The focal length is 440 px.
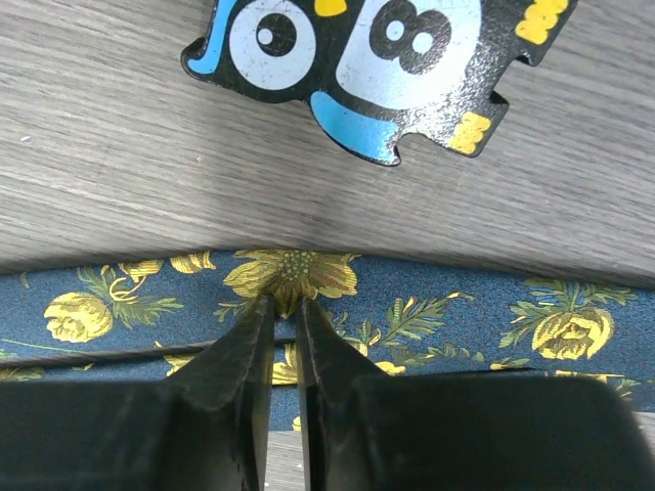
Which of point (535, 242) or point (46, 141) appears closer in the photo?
point (46, 141)

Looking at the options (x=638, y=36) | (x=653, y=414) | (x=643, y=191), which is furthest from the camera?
(x=653, y=414)

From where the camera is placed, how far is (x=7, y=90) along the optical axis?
10.8 cm

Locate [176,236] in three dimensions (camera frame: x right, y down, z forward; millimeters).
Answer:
(-47, -3, 134)

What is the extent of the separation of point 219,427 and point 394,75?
7.6 centimetres

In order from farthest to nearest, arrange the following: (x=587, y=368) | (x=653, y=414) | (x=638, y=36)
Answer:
(x=653, y=414) → (x=587, y=368) → (x=638, y=36)

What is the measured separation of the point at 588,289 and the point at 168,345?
13.9 cm

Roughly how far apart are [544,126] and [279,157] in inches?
2.74

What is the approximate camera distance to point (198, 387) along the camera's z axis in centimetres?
7.1

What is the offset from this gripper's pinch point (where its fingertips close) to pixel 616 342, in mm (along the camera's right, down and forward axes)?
(109, 12, 2)

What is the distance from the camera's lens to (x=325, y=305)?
0.471ft

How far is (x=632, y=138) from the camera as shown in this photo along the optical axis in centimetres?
12.2

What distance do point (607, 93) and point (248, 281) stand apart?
0.109 meters

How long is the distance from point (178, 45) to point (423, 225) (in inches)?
3.25

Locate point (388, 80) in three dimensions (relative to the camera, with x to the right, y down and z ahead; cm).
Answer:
(1.2, -3.4, 9.3)

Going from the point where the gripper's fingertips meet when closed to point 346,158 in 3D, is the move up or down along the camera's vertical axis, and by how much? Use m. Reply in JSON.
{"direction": "up", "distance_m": 0.044}

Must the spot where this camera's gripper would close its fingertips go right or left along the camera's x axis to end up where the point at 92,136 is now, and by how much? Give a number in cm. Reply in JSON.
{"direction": "left", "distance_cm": 4.9}

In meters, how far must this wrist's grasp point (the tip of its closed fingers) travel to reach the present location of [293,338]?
0.013

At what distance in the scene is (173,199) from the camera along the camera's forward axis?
0.416 ft

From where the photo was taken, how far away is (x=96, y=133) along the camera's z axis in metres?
0.115

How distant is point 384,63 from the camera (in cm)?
9.1

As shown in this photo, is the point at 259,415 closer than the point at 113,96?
Yes

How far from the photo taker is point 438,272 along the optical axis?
0.140m

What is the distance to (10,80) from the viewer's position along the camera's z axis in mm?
106

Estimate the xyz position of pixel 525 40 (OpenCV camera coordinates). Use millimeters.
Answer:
(39, -40, 90)

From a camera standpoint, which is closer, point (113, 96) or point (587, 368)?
point (113, 96)

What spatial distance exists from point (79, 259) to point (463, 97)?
0.402ft
